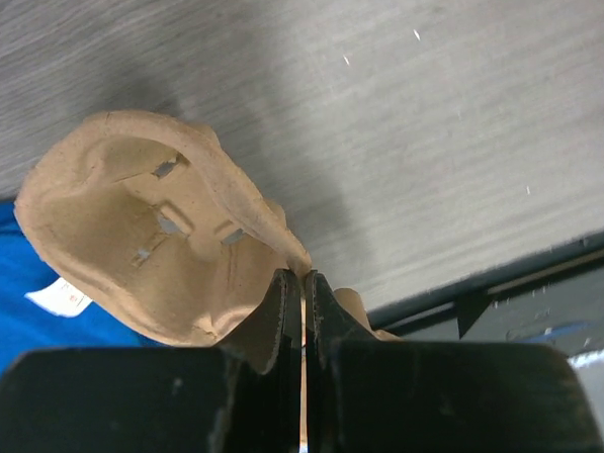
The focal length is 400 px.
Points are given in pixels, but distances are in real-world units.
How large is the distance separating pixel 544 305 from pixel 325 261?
0.624 feet

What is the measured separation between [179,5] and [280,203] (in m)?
0.11

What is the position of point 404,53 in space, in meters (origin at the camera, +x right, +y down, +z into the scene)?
(0.049, -0.083, 0.190)

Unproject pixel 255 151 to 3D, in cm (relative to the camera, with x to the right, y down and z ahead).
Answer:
(-2.4, -4.0, 21.1)

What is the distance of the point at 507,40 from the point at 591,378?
358 millimetres

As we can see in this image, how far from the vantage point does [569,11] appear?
186 mm

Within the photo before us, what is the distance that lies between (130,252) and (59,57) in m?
0.09

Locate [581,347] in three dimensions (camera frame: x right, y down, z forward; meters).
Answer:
(0.250, 0.108, 0.345)

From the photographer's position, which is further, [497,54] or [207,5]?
[497,54]

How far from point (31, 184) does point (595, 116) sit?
10.86 inches

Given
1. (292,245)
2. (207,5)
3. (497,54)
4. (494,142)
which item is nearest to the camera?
(292,245)

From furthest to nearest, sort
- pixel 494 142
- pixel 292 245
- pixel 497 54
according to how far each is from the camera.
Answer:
pixel 494 142 > pixel 497 54 > pixel 292 245

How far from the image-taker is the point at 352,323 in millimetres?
94

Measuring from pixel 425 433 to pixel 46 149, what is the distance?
0.733ft

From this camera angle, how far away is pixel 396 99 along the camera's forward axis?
7.97 inches

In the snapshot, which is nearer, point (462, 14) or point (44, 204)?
point (44, 204)

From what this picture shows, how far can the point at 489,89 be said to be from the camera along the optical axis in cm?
20.4

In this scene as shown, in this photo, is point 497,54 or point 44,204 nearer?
point 44,204

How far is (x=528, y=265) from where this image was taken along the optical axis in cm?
29.8

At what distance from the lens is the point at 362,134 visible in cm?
21.2

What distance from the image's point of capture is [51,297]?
0.729 feet

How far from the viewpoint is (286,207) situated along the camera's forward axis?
0.23 metres

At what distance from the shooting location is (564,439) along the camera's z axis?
29mm
